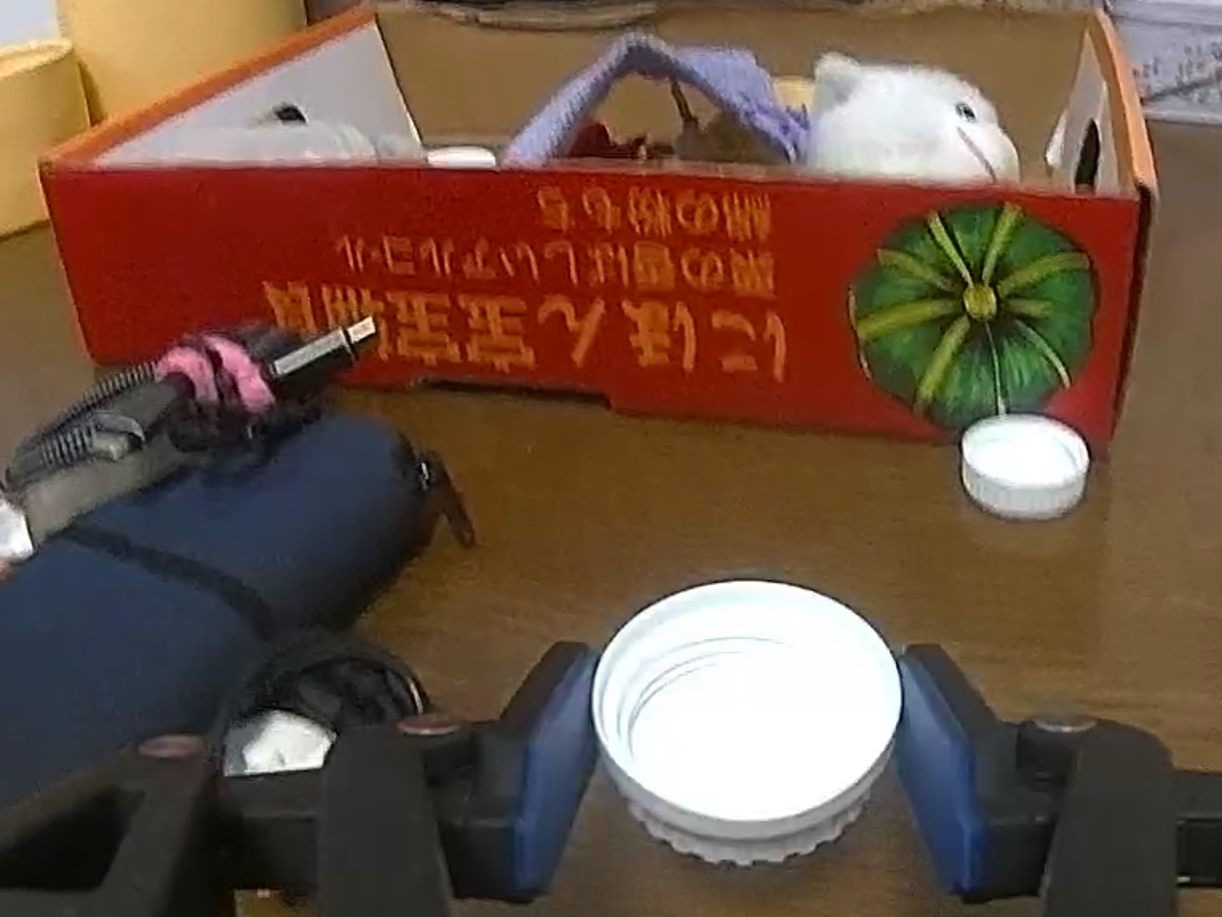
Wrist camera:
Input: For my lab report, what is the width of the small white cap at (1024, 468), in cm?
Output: 3.1 cm
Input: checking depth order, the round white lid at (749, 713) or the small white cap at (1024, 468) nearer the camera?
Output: The round white lid
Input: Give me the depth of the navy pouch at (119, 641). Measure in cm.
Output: 19.7 cm
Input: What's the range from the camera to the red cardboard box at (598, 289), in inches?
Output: 11.7 in
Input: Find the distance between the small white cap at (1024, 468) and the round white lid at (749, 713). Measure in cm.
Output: 15.1 cm
